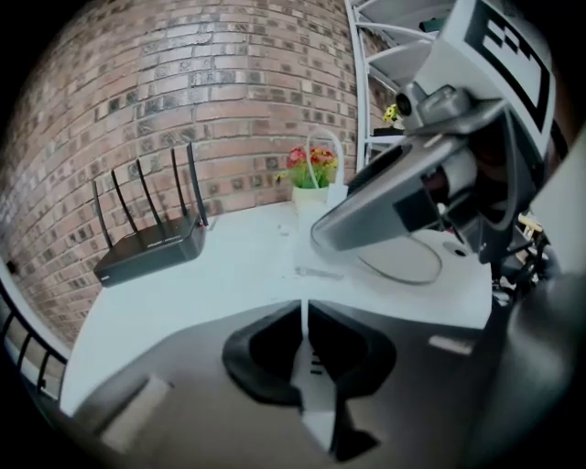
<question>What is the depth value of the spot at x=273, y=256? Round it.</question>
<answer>23 cm</answer>
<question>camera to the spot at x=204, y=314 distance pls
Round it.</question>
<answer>13 cm</answer>
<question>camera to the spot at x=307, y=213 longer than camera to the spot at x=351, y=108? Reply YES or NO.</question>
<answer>NO</answer>
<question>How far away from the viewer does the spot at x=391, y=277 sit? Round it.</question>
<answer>17 cm</answer>
